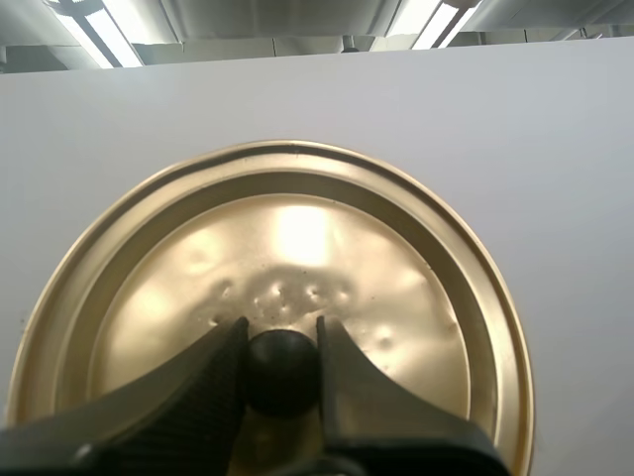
[request] please estimate depth for pixel [359, 93]
1. 40 centimetres 2. 63 centimetres
[reply] 1
[request] What's the depth to pixel [59, 87]?
1. 75 centimetres 2. 37 centimetres
[reply] 2
[request] I need to know which is nearer the camera, pixel [443, 27] or pixel [599, 145].
1. pixel [443, 27] 2. pixel [599, 145]
[reply] 2
[request] Give me the depth of pixel [19, 96].
1. 25 centimetres 2. 36 centimetres
[reply] 2
[request] Give me the depth of pixel [238, 70].
1. 39 centimetres 2. 65 centimetres
[reply] 1
[request] How much distance separates the camera from pixel [477, 162]?
1. 71 centimetres 2. 121 centimetres 3. 41 centimetres
[reply] 3
